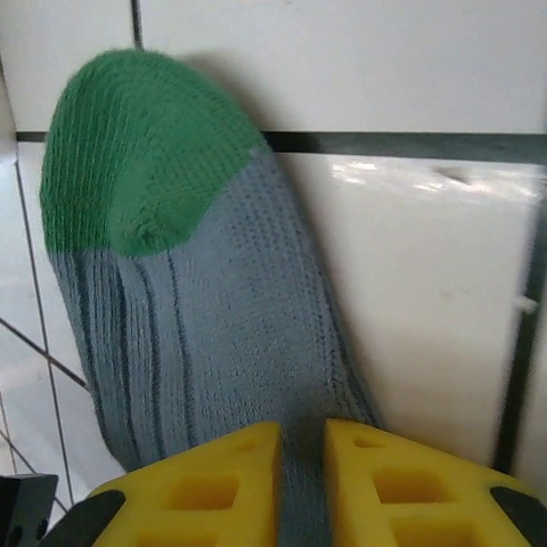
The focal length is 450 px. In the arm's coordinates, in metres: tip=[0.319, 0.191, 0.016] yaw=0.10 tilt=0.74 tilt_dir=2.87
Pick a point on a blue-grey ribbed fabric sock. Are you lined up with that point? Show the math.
Blue-grey ribbed fabric sock: at (195, 287)
Going straight down, the gripper lands at: (305, 443)
Gap right in the picture ~ -0.032 m
Gap up in the picture ~ 0.029 m
Picture right, in the arm's axes = (cos(yaw), sin(yaw)) = (cos(0.10), sin(0.10)) = (0.995, 0.100)
Picture up, in the arm's axes = (-sin(yaw), cos(yaw)) = (-0.100, 0.995)
Move = gap right * picture right + gap up * picture up = -0.032 * (0.995, 0.100) + 0.029 * (-0.100, 0.995) = (-0.035, 0.026) m
Goal = tip + move = (0.319, 0.191) + (-0.035, 0.026) = (0.284, 0.217) m
Distance to move = sqrt((-0.035)**2 + 0.026**2) = 0.044 m
Lined up (within 0.02 m)? 0.044 >= 0.02, so no
